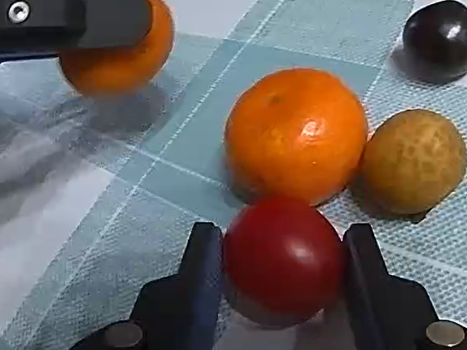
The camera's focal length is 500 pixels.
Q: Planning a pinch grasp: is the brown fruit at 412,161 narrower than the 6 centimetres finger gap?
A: Yes
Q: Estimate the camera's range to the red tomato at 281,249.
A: 10.9 centimetres
